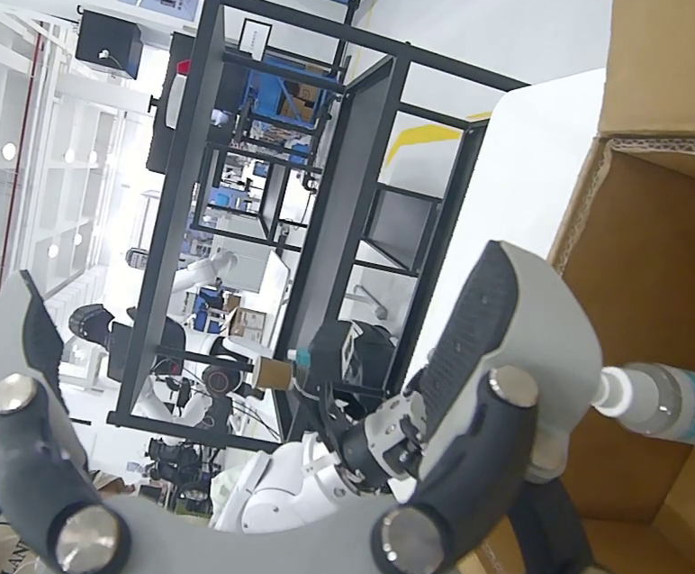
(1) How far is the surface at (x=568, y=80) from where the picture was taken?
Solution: 49.5cm
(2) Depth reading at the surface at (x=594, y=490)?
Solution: 31.6cm
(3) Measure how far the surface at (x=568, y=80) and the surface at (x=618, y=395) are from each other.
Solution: 38.2cm
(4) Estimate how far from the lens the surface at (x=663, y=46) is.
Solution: 18.8cm
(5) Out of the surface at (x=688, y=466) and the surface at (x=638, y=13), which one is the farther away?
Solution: The surface at (x=688, y=466)
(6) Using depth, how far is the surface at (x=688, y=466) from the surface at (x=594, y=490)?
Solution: 6.7cm
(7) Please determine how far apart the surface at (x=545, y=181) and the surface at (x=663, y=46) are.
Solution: 33.5cm
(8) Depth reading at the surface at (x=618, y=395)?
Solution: 26.3cm
